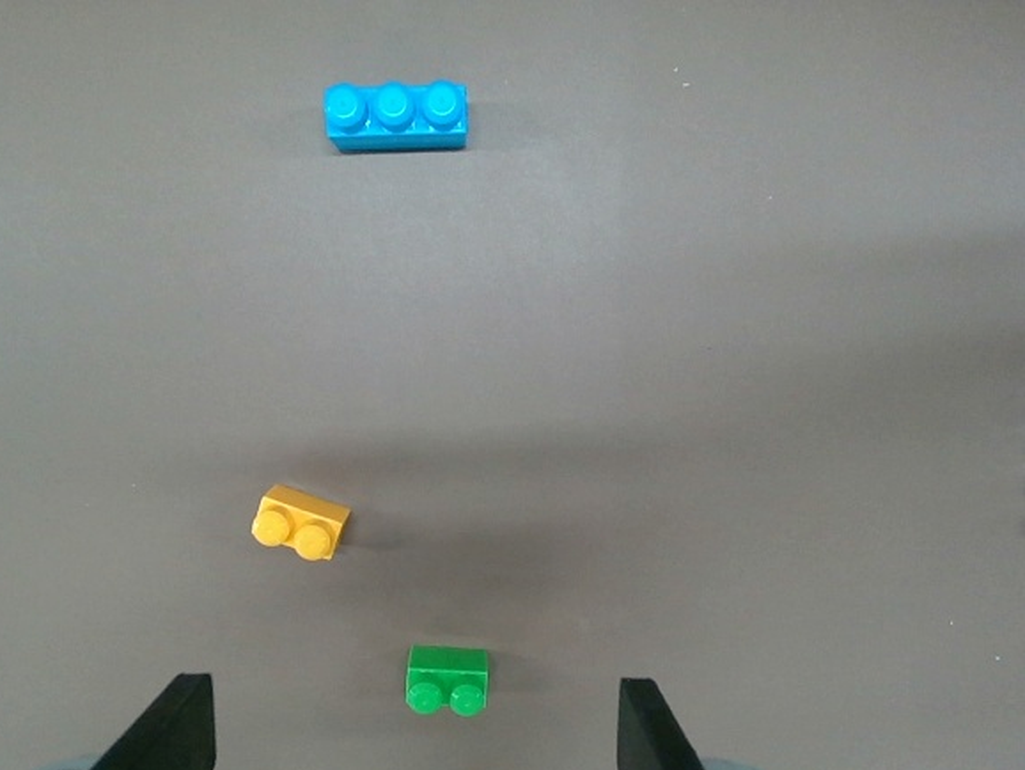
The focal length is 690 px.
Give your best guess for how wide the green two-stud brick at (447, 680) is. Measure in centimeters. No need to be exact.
6 cm

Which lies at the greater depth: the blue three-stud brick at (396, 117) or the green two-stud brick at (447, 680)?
the green two-stud brick

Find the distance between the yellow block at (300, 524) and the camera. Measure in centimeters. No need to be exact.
50 cm

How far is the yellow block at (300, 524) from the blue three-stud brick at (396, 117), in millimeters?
287 mm

